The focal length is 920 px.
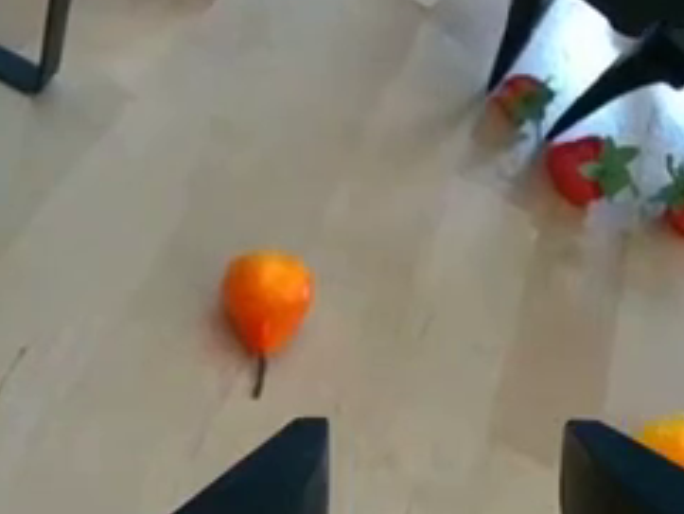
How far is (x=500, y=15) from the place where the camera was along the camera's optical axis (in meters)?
0.541

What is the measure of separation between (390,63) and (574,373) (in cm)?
18.5

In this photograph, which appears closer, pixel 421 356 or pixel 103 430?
pixel 103 430

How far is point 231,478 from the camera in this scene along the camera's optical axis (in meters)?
0.086

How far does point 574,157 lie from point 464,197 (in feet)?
0.203

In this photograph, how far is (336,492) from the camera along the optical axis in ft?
1.024

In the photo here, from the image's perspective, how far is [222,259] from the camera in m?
0.356

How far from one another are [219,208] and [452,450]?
0.132 m

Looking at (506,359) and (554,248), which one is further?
(554,248)

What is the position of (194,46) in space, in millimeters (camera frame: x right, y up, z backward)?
(-67, 95, -423)

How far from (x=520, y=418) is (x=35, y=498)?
18.6 cm

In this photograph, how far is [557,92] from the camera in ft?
1.681

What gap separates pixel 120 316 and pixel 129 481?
6.2cm

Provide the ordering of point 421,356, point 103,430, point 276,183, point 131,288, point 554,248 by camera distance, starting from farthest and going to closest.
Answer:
1. point 554,248
2. point 276,183
3. point 421,356
4. point 131,288
5. point 103,430

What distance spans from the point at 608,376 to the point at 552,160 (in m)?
0.118

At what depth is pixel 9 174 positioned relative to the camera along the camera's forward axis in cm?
34.2

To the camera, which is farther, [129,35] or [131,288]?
[129,35]

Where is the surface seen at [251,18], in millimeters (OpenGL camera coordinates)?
(-44, 115, -451)

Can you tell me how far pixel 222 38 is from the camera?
43.4 centimetres

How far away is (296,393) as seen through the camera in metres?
0.331

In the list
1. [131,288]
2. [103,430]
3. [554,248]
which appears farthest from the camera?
[554,248]

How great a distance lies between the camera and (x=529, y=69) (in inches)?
20.36

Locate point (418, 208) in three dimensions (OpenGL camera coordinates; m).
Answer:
(0.035, 0.021, -0.414)
